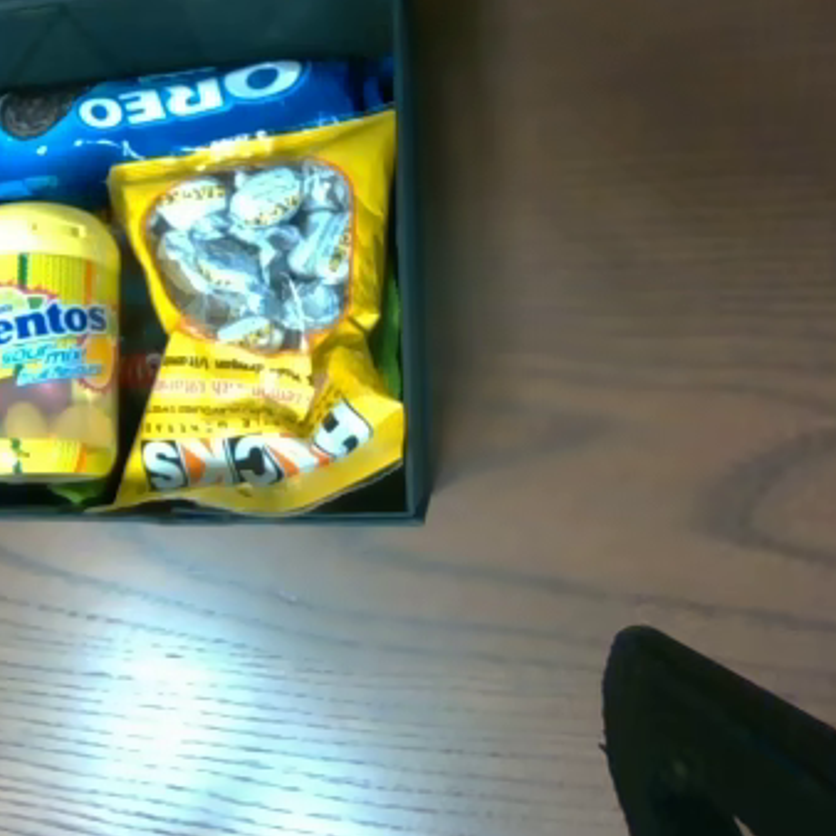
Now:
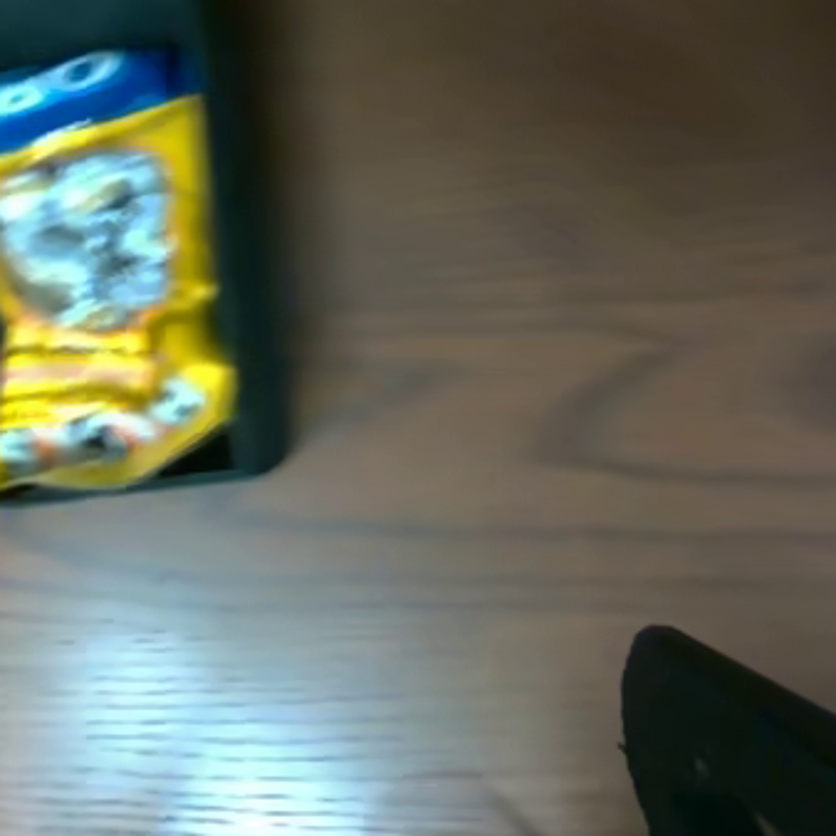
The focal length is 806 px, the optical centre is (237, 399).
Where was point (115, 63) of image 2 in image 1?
[299, 72]
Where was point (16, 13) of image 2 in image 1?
[208, 14]
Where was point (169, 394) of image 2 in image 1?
[332, 423]
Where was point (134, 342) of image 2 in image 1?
[298, 365]
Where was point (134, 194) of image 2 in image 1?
[311, 210]
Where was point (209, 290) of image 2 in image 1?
[377, 317]
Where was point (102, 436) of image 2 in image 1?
[258, 459]
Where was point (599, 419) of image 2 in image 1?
[771, 496]
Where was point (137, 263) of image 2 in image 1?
[309, 283]
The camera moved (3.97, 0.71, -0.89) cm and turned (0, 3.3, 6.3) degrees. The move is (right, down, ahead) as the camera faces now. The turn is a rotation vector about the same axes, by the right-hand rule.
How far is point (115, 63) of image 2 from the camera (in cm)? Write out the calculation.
In image 1: (299, 72)
Lens distortion: small
Corrected for the turn = (299, 72) rotated by (0, -3.3, -6.3) degrees = (216, 70)
Disparity in x = 216 - 115 = 101 px
Pixels from centre = 216 - 237 = -21 px
Depth = (focal length * move right - pixels from centre * move ahead) / disparity = (806 * 3.97 - (-21) * (-0.89)) / 101 = (3199.82 - 18.69) / 101 = 3181.13 / 101 = 31.5 cm
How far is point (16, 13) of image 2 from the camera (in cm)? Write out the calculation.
In image 1: (208, 14)
Lens distortion: small
Corrected for the turn = (208, 14) rotated by (0, -3.3, -6.3) degrees = (119, 20)
Disparity in x = 119 - 16 = 103 px
Pixels from centre = 119 - 237 = -118 px
Depth = (focal length * move right - pixels from centre * move ahead) / disparity = (806 * 3.97 - (-118) * (-0.89)) / 103 = (3199.82 - 105.02) / 103 = 3094.8 / 103 = 30.0 cm
